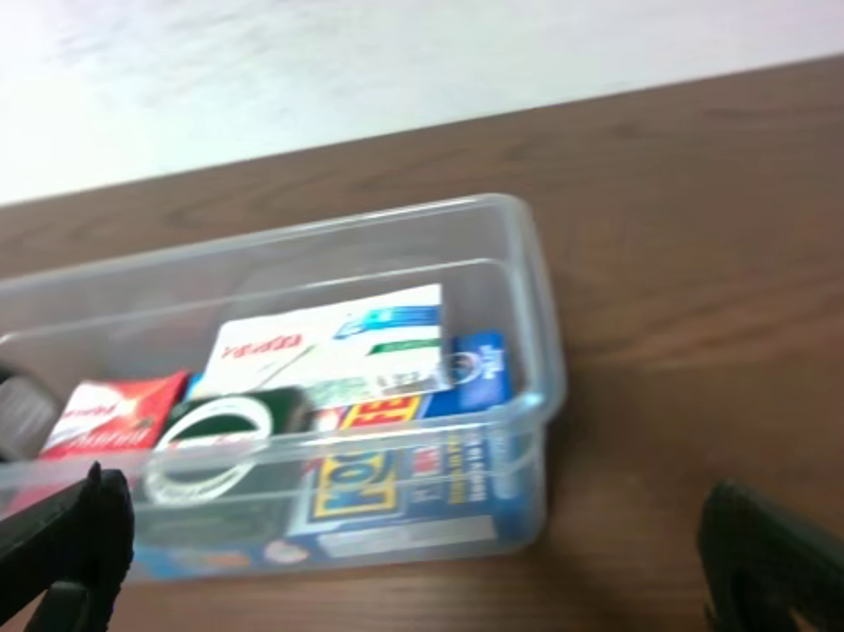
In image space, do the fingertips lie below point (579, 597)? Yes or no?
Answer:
No.
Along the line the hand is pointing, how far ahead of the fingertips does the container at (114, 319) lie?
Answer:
0.215 meters forward.
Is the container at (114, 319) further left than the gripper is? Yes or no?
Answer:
Yes
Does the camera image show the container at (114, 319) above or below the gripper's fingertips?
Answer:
Above.
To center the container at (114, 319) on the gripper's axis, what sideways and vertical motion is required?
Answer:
0.169 meters left, 0.066 meters down.
